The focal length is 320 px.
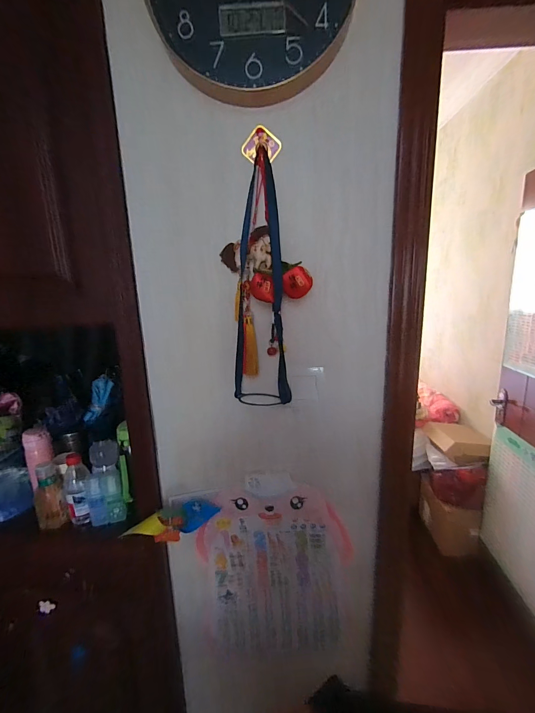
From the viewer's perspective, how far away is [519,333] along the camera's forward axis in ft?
4.859

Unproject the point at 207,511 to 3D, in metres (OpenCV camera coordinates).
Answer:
(-0.143, 0.368, 0.762)

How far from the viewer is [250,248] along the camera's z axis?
1.945 ft

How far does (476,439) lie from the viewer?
185.6cm

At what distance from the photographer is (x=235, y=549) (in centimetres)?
78.8

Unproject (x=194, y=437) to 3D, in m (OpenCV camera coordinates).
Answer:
(-0.167, 0.186, 0.733)

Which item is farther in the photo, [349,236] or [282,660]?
[282,660]

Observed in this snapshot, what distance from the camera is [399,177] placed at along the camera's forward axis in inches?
22.74

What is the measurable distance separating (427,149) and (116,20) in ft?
1.880

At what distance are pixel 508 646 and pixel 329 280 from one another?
2.373m

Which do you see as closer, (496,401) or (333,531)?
(333,531)

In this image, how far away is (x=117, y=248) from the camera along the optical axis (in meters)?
0.629

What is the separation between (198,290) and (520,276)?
152.5cm

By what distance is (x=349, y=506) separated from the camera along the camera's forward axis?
728mm

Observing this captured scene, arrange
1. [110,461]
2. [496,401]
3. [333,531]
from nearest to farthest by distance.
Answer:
[333,531] < [110,461] < [496,401]

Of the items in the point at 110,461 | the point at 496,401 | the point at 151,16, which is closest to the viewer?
the point at 151,16

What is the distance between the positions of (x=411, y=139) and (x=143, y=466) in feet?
2.773

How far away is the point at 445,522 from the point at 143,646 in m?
1.855

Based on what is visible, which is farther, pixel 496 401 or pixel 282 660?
pixel 496 401

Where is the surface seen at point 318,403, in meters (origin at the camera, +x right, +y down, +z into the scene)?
(0.110, 0.102, 0.696)

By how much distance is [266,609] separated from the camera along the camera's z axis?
82.8 cm

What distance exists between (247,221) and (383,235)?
25.9 cm

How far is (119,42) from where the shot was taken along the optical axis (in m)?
0.550
